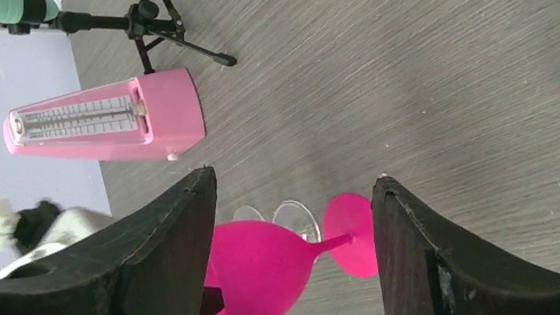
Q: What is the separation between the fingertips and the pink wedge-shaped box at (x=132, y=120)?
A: about 44.8 cm
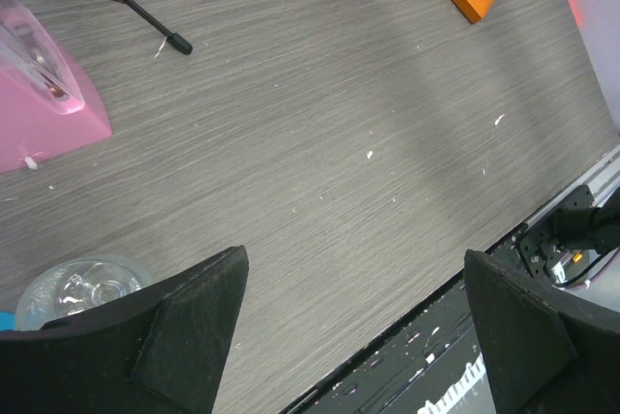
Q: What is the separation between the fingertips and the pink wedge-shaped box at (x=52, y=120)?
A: about 25.8 cm
